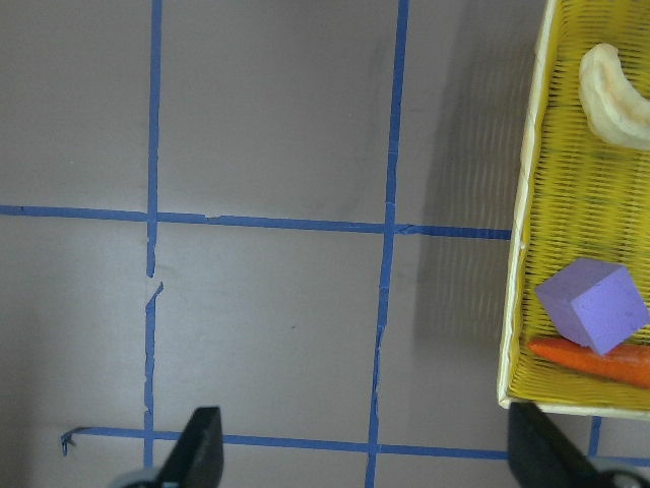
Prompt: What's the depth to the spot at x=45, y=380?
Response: 51 cm

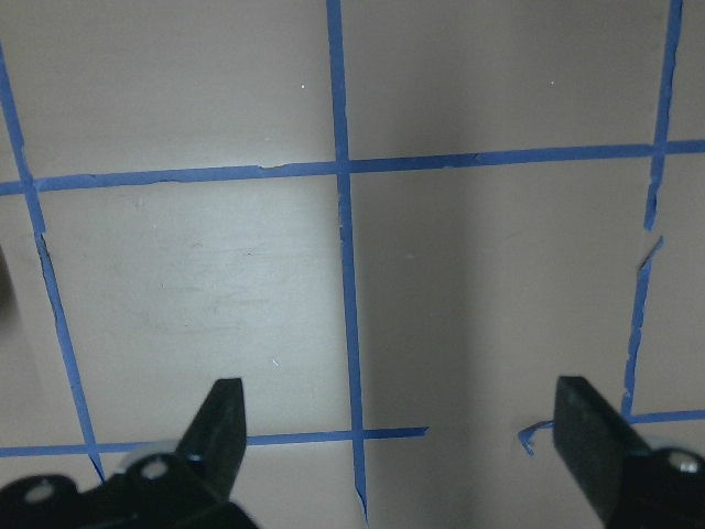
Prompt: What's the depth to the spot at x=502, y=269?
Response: 42 cm

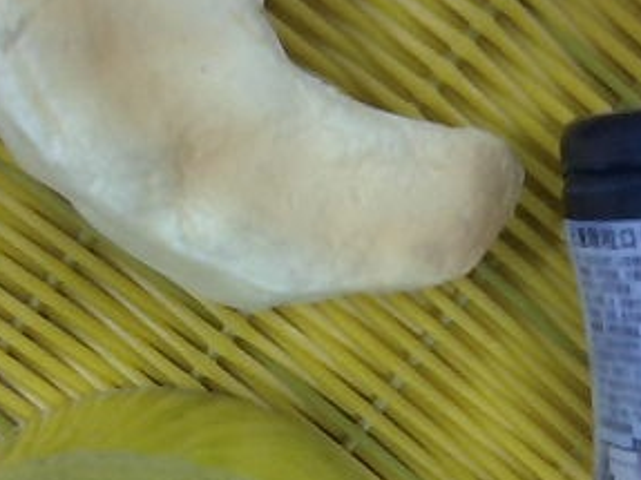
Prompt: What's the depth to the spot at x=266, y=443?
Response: 18 cm

